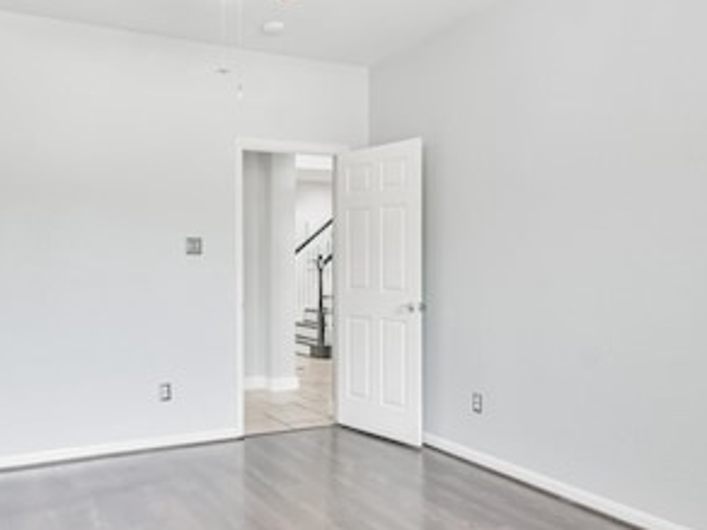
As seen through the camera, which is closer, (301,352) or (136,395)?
(136,395)

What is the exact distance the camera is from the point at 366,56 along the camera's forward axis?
16.5 ft

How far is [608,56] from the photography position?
351 cm

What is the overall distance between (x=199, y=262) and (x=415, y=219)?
1.46 m

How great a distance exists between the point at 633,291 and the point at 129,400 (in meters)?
2.97

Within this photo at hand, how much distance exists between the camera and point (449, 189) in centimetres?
453

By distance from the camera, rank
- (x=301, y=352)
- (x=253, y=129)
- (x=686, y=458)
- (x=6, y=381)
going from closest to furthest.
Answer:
(x=686, y=458) < (x=6, y=381) < (x=253, y=129) < (x=301, y=352)

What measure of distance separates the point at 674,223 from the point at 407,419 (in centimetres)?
211

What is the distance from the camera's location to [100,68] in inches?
165

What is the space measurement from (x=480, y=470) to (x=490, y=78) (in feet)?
7.64

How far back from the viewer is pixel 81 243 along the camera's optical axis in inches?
162

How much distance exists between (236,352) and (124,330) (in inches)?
30.8

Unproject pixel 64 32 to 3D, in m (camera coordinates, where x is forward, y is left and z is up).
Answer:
(4.07, 1.78, 1.42)

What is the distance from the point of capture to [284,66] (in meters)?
4.90

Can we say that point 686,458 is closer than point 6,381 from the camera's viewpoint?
Yes

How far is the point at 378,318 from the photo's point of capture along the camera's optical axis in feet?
15.8

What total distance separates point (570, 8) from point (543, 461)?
2385 mm

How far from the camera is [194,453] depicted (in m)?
4.29

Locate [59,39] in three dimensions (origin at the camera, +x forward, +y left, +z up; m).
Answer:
(4.05, 1.80, 1.37)

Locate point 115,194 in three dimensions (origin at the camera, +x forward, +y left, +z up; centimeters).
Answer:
(422, 152, 44)

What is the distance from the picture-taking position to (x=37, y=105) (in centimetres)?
398

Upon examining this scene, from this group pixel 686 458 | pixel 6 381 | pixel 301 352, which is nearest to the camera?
pixel 686 458
